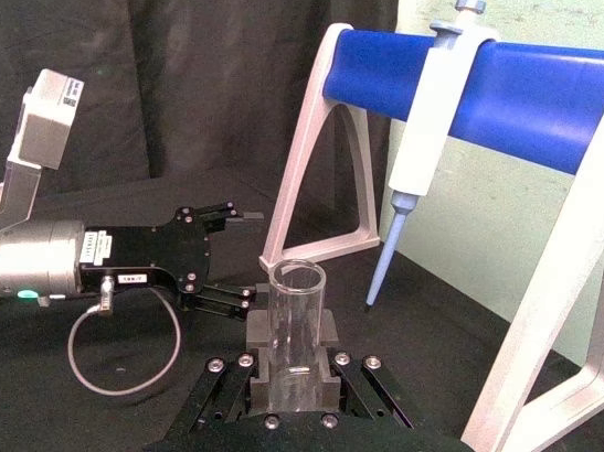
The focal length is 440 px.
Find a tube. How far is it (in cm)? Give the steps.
Position in the image: (297, 281)
Opposite edges: (269, 335), (319, 337)
Apparent size = sqrt((319 - 269)**2 + (337 - 335)**2) = 50 px
True size ~ 1.6 cm
Depth = focal length * true size / apparent size = 440 * 1.6 / 50 = 14.1 cm
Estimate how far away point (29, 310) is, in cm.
44.5
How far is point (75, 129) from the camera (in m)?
0.677
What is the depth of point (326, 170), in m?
0.942
